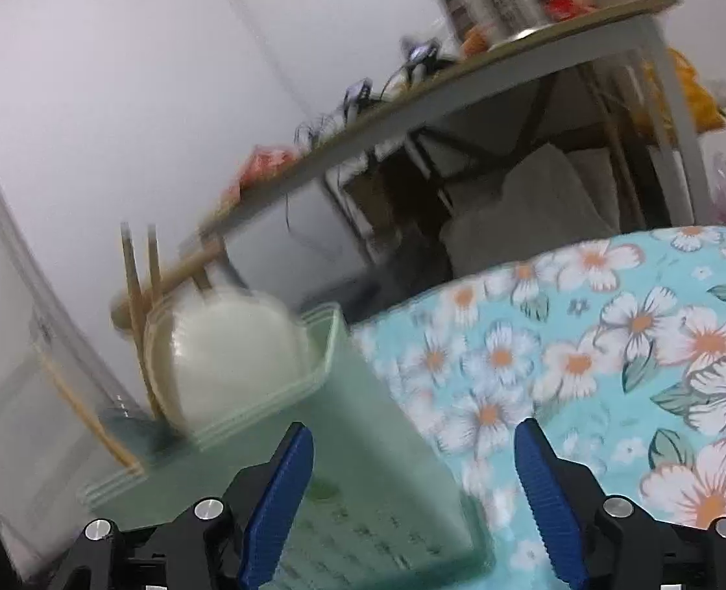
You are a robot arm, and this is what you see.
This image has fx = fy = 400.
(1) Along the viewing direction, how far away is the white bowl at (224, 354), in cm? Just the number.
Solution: 14.4
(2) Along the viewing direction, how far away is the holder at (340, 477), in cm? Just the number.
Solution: 13.3
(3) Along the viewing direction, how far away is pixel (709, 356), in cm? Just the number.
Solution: 16.2
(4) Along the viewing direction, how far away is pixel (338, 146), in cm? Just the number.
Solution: 62.5
